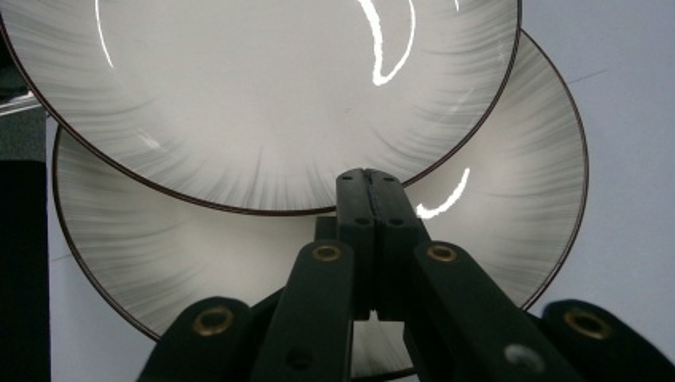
From this vantage point, how far off is the spot at (651, 109)?

It's about 18.1 cm away.

Would you say the spot at (209, 144) or the spot at (615, 70) is farther from the camera?

The spot at (615, 70), I'd say.

Tell me how far into the scene the spot at (640, 172) sits, measured from the camera.

Approximately 16.1 cm.

